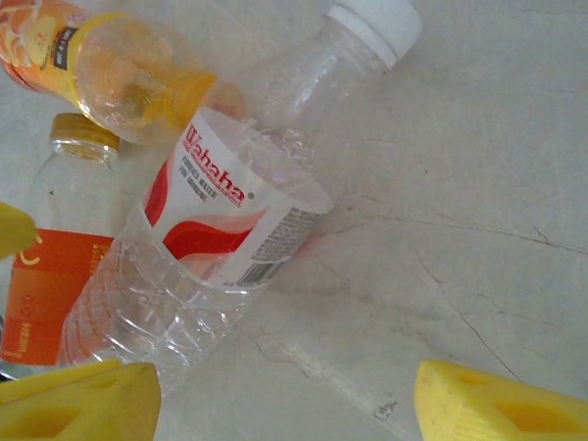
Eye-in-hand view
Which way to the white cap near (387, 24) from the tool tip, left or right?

Right

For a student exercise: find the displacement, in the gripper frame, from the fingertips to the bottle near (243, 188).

1.4 cm to the left, 2.9 cm up and 5.8 cm forward

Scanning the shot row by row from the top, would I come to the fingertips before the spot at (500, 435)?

Yes

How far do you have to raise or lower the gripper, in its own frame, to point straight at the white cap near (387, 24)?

8.0 cm up

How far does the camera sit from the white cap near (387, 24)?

12.7 cm

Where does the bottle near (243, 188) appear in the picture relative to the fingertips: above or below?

Above

